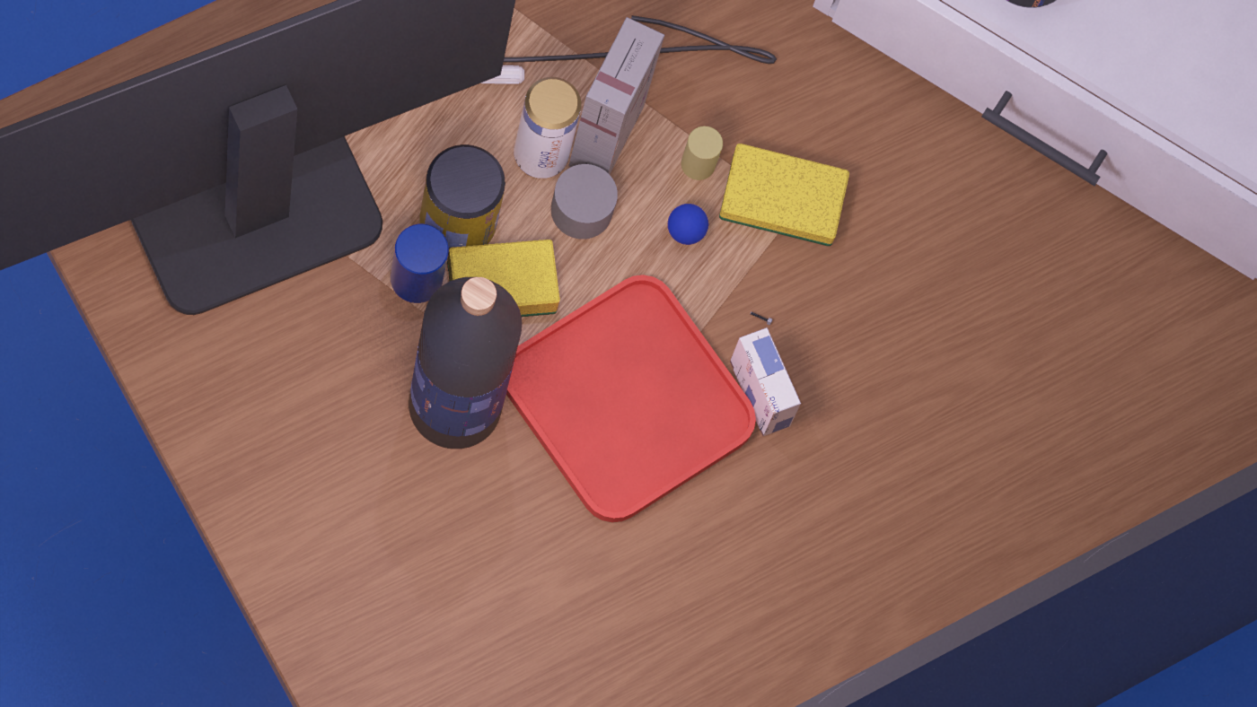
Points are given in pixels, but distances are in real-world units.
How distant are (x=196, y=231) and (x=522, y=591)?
463 mm

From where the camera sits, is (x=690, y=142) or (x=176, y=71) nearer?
(x=176, y=71)

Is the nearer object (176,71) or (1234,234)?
(176,71)

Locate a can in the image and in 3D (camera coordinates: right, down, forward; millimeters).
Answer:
[547,127], at (-76, -210, 3793)

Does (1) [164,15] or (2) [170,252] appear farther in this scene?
(1) [164,15]

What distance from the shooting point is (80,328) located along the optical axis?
4457 mm

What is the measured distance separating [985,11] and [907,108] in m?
0.186

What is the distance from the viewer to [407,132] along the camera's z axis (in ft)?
12.853

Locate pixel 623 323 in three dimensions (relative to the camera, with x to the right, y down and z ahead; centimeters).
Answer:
(-0.5, -2.9, 387.5)

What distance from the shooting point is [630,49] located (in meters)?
3.777

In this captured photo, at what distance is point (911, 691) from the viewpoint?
358.2cm

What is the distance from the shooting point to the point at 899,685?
3512mm

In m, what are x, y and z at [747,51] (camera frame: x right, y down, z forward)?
(0.116, -0.295, 3.981)

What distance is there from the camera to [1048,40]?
3.827 meters

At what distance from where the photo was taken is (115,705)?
14.191ft

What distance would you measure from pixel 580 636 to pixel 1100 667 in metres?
0.644

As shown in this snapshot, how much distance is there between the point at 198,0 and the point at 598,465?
102.8cm

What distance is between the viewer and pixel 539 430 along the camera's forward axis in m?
3.819
